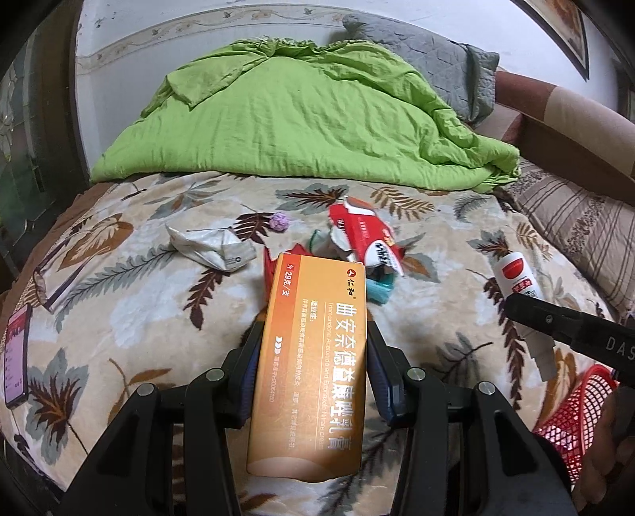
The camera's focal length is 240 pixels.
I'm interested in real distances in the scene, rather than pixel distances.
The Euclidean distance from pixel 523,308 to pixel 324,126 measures 58.7 cm.
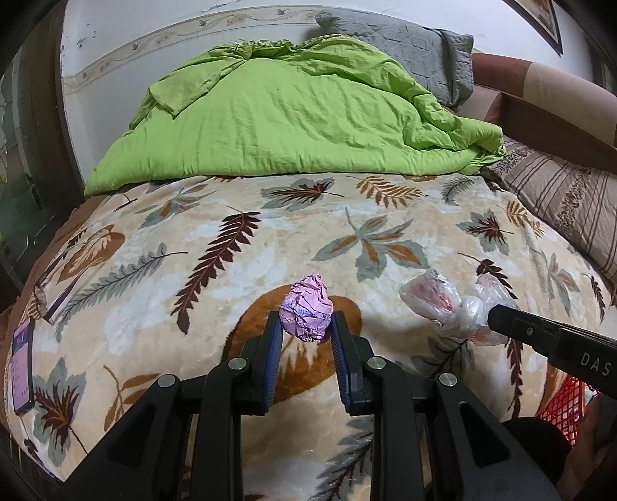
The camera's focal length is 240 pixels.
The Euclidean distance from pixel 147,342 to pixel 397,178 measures 54.9 cm.
